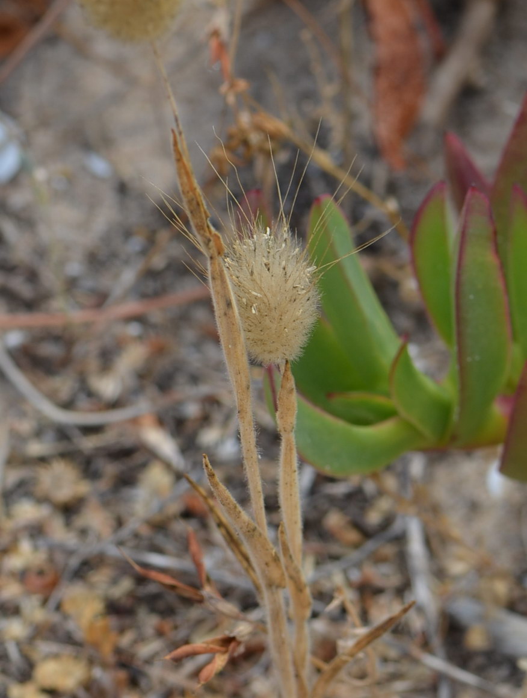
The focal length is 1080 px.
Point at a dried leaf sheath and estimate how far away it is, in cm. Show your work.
Pixel: (222, 319)
Opposite edges: (178, 123), (264, 528)
Size in the image = sqrt((264 - 178)**2 + (528 - 123)**2) = 414 px
True size ~ 5.8 cm
Distance = focal length * true size / size in the image = 1080 * 5.8 / 414 = 15.1 cm
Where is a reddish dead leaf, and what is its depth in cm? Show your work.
Pixel: (166, 582)
Opposite edges: (121, 553), (202, 600)
Size in the image = sqrt((202 - 121)**2 + (600 - 553)**2) = 94 px
True size ~ 1.6 cm
Distance = focal length * true size / size in the image = 1080 * 1.6 / 94 = 18.4 cm
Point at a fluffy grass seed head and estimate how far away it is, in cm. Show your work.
Pixel: (272, 292)
Opposite edges: (263, 227), (282, 361)
Size in the image = sqrt((282 - 263)**2 + (361 - 227)**2) = 135 px
True size ~ 1.9 cm
Distance = focal length * true size / size in the image = 1080 * 1.9 / 135 = 15.2 cm
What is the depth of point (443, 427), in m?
0.224
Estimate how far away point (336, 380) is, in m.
0.230
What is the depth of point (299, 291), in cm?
15.4
